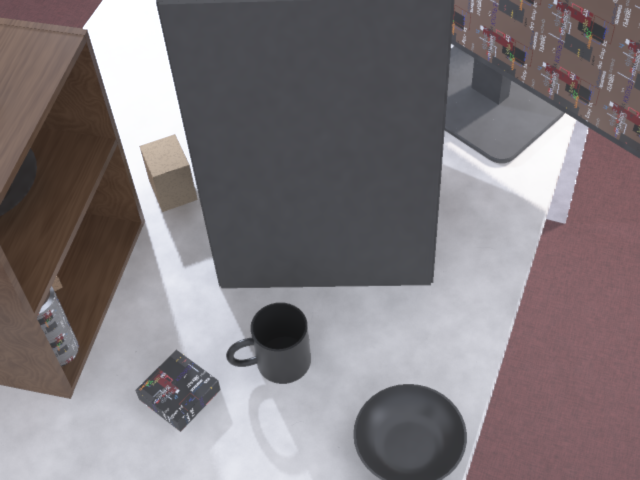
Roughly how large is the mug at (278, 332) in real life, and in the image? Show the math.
Real size ~ 9.9 cm
Endpoints: (261, 374), (291, 304)
Apparent size = sqrt((291 - 261)**2 + (374 - 304)**2) = 76 px
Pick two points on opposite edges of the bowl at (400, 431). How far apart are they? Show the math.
Real size ~ 13.5 cm
Endpoints: (354, 431), (466, 431)
Apparent size = 466 - 354 = 112 px
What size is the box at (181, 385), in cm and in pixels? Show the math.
Real size ~ 7.8 cm
Endpoints: (157, 412), (199, 367)
Apparent size = sqrt((199 - 157)**2 + (412 - 367)**2) = 62 px
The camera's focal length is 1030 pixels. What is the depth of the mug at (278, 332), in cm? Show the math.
Distance from the camera = focal length * real size / apparent size = 1030 * 9.9 / 76 = 134.2 cm
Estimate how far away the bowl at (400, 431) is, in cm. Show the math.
Distance from the camera = focal length * real size / apparent size = 1030 * 13.5 / 112 = 124.2 cm
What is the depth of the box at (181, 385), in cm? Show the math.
Distance from the camera = focal length * real size / apparent size = 1030 * 7.8 / 62 = 129.6 cm
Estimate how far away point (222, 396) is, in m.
1.32
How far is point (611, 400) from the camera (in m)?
1.97
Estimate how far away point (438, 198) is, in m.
1.26
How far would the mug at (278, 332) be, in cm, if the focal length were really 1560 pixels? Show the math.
Distance from the camera = focal length * real size / apparent size = 1560 * 9.9 / 76 = 203.2 cm
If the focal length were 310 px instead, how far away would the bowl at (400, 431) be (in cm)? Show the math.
Distance from the camera = focal length * real size / apparent size = 310 * 13.5 / 112 = 37.4 cm
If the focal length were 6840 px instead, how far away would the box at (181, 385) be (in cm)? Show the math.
Distance from the camera = focal length * real size / apparent size = 6840 * 7.8 / 62 = 860.5 cm
